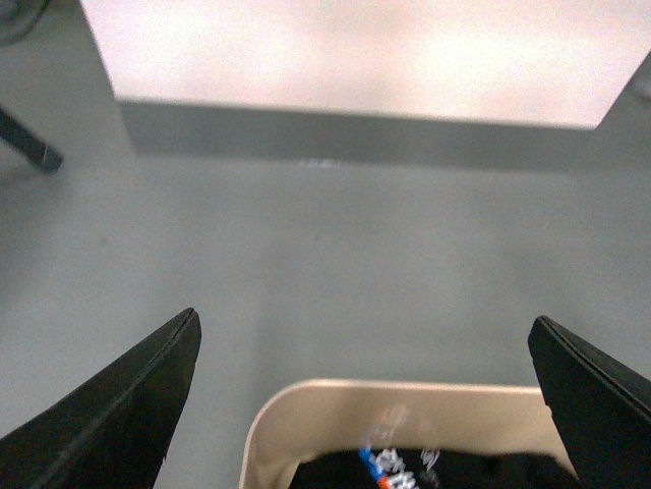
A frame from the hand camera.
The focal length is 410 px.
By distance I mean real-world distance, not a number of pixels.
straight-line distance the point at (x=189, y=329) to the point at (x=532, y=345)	8 cm
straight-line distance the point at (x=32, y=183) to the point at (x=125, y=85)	26 cm
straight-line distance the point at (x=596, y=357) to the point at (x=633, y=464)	2 cm
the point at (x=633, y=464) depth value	7 cm
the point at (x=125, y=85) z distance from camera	71 cm
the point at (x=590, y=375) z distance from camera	8 cm
